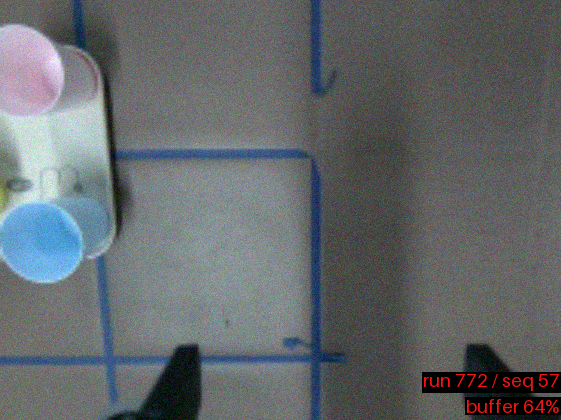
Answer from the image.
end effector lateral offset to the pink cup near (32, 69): left by 286 millimeters
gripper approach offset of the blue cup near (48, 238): 286 millimeters
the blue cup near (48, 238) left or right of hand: left
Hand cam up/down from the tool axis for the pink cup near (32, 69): up
